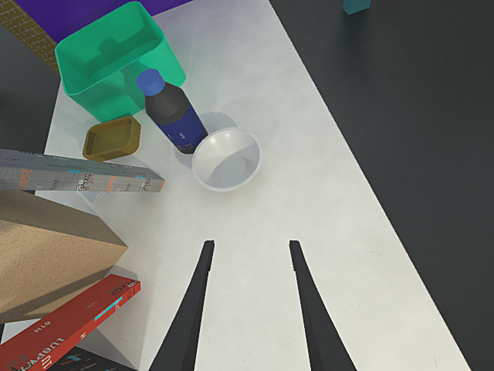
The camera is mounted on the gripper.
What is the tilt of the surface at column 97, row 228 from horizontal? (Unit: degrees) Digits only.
90
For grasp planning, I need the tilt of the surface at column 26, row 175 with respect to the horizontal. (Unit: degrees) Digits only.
90
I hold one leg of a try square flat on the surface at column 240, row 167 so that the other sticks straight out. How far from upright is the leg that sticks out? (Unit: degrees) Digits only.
1
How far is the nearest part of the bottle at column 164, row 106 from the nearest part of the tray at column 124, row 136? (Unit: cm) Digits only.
7.3
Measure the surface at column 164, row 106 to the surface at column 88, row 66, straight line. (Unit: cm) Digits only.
37.5
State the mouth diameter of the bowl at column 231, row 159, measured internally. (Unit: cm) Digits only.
9.3
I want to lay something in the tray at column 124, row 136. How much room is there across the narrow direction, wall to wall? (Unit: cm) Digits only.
6.2
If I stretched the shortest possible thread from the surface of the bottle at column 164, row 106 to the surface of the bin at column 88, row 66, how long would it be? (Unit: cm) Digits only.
10.5
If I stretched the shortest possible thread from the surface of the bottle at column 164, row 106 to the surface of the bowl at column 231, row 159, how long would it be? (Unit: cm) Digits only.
1.6
